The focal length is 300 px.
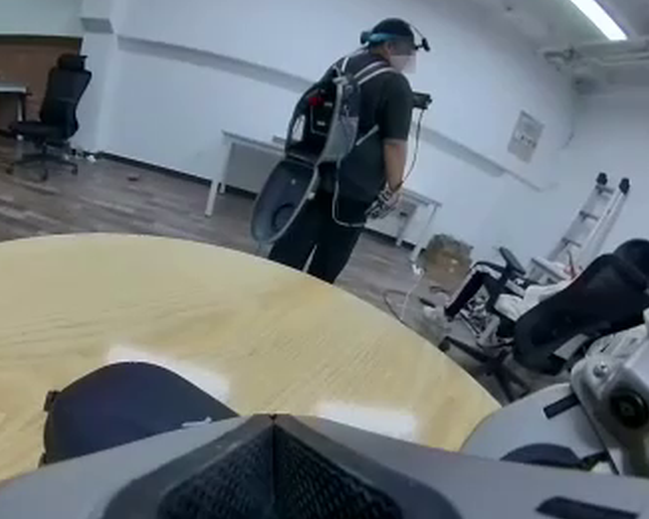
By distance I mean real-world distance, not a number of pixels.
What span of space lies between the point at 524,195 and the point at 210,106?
4214 mm

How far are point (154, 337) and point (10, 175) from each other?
3.12m

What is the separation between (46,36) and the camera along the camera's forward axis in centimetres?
223.9

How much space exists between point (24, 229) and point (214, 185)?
160.5cm

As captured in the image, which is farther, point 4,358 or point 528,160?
point 528,160

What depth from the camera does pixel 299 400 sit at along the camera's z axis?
208 mm

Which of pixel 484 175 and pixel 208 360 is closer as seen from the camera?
pixel 208 360

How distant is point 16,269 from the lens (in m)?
0.18

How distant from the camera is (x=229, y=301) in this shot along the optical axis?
27.8 cm

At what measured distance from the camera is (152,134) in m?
3.02

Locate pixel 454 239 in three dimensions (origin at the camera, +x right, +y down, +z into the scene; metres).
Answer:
(1.730, -0.266, 3.936)

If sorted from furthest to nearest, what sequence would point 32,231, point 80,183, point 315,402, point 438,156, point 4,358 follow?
point 438,156
point 80,183
point 32,231
point 315,402
point 4,358

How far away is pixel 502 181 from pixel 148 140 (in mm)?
4507

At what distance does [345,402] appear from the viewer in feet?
0.74

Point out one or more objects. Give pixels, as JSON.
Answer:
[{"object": "case", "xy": [120, 404]}]

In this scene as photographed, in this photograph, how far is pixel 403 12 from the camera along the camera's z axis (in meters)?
2.84

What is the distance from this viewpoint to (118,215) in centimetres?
191.1

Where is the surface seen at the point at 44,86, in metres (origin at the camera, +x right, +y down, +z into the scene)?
(-3.389, -2.269, 2.485)
